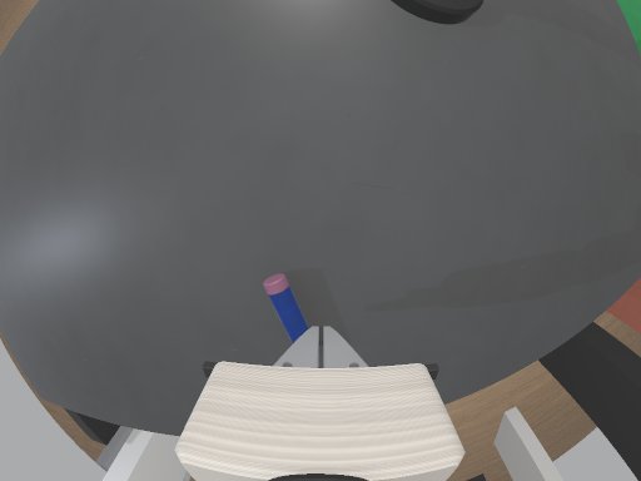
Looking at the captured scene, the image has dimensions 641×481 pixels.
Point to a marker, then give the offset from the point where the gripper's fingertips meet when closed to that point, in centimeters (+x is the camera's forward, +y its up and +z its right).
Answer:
(286, 306), offset (0.0, 1.6, -2.4)

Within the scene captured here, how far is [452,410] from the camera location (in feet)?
3.529

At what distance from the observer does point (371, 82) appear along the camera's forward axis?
15.0 cm

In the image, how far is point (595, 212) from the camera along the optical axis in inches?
6.53

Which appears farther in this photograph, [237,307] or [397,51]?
[237,307]

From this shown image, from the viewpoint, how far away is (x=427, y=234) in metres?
0.176

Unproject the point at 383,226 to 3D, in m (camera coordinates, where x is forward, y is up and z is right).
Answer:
(0.175, 0.010, 0.044)

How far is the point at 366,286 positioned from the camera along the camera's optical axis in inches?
7.34

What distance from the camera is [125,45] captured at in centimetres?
13.6

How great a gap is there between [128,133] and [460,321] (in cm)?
32.4

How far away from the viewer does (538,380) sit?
1056 mm

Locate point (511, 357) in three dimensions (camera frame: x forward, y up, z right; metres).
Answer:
(0.209, -0.129, 0.210)

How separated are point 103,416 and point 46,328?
18.8 cm

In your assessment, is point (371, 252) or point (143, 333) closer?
point (371, 252)

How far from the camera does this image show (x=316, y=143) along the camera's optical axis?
0.162 metres

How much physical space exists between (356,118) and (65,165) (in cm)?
28.3

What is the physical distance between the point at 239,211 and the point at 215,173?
0.032 m
